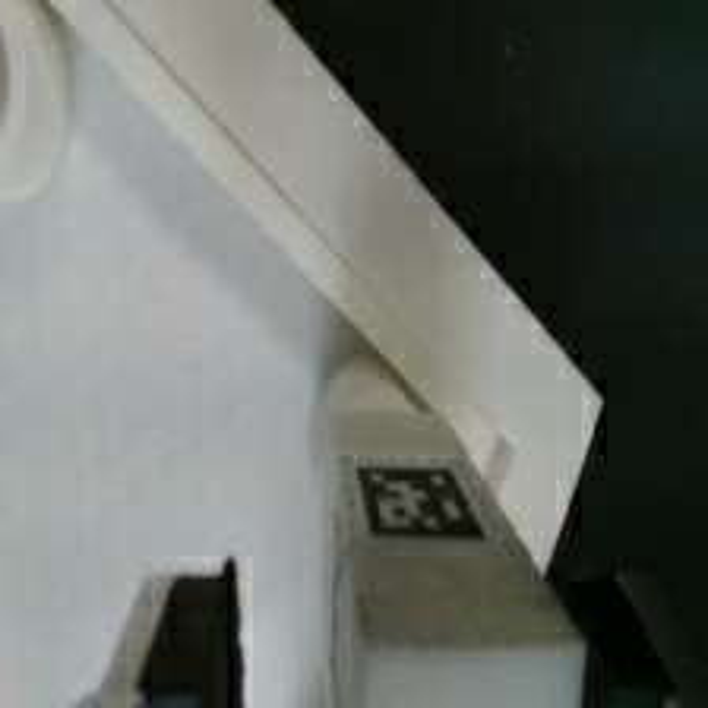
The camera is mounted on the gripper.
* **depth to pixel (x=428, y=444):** 0.12 meters.
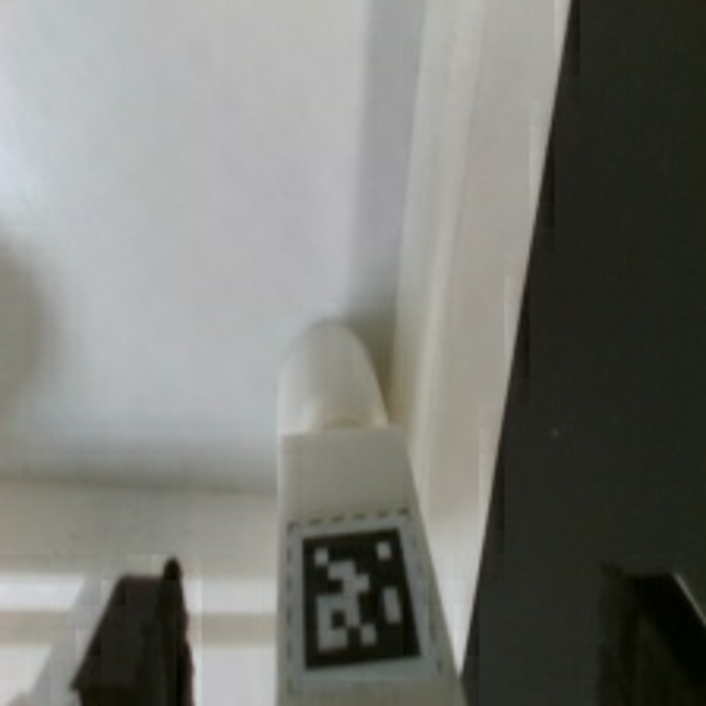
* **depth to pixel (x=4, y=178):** 0.13 meters.
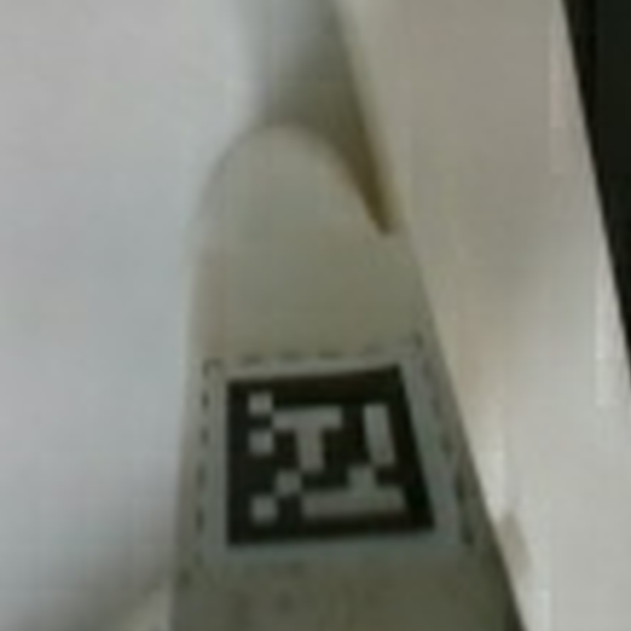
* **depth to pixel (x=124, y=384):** 0.16 meters.
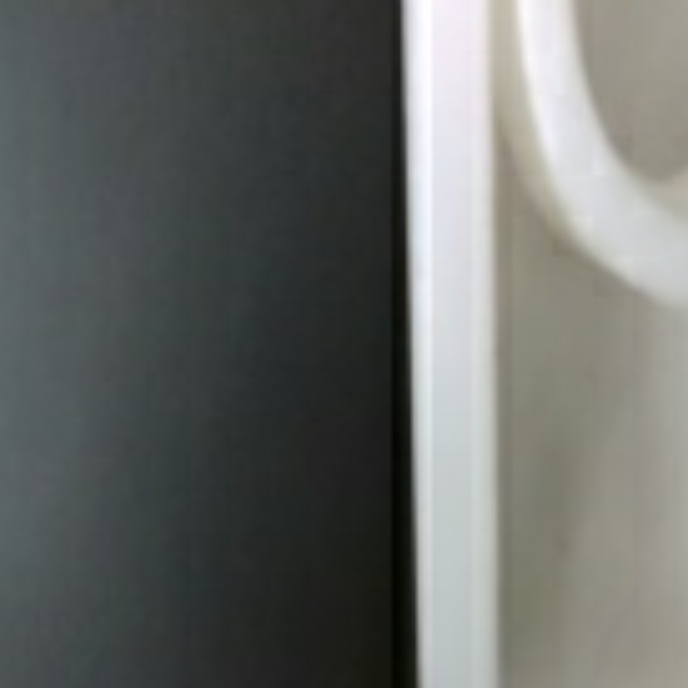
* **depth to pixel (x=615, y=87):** 0.08 meters.
